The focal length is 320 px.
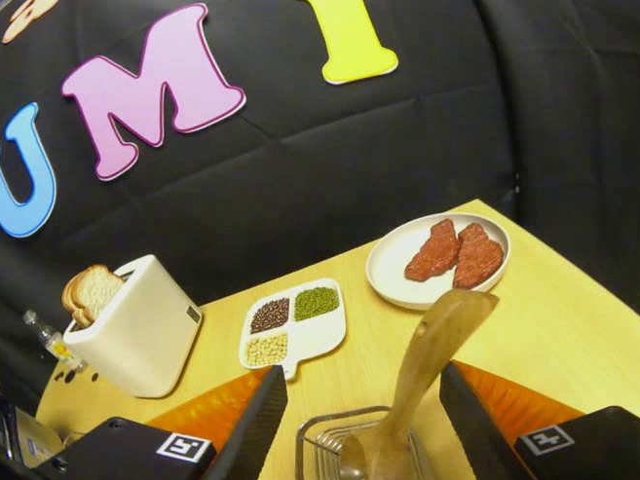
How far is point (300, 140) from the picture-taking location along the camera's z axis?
59.1 centimetres

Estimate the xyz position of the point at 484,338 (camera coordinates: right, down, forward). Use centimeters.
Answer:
(17.3, 12.2, 28.6)

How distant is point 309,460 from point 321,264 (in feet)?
1.269

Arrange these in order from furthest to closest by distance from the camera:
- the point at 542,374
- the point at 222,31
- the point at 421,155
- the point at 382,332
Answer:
the point at 421,155 > the point at 222,31 > the point at 382,332 > the point at 542,374

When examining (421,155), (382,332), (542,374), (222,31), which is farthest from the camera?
(421,155)

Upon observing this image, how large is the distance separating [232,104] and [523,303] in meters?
0.605

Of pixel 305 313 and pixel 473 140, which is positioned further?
pixel 473 140

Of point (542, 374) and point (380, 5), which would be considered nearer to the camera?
point (542, 374)

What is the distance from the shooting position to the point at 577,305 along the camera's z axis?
0.253 metres

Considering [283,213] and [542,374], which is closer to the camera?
[542,374]

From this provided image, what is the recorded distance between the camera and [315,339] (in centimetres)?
37.5

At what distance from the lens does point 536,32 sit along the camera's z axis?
42.4cm

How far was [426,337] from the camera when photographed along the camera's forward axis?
123 millimetres

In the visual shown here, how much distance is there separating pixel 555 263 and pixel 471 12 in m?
0.712

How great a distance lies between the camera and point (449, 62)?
1.845 feet

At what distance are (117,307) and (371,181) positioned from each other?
1.812ft

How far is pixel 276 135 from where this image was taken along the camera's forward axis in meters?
0.579

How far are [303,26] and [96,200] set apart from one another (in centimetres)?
59.2

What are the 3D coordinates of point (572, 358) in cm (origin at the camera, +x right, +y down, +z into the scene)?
(23.8, 13.5, 20.7)

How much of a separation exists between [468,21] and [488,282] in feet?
2.329

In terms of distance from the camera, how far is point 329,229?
68.1 cm

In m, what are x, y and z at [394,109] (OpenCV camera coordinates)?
(0.150, -0.314, 0.595)

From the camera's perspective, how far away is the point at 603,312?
225 mm
